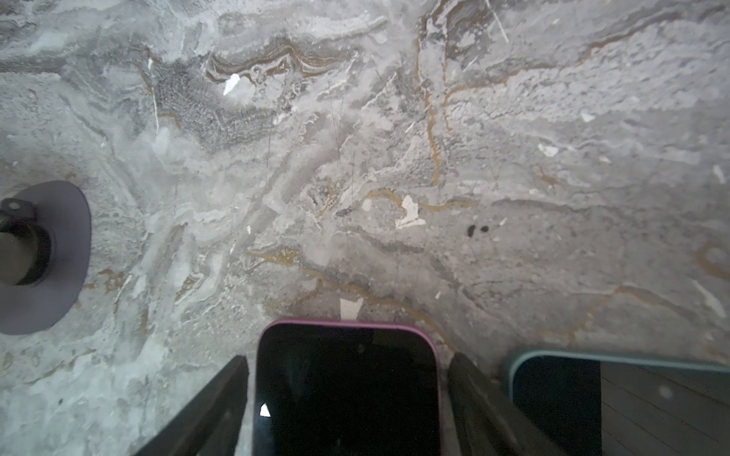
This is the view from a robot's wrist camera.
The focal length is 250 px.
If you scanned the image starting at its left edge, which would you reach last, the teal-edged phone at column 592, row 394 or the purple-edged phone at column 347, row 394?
The teal-edged phone.
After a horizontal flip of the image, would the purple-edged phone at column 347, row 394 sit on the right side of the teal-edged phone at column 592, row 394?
Yes.
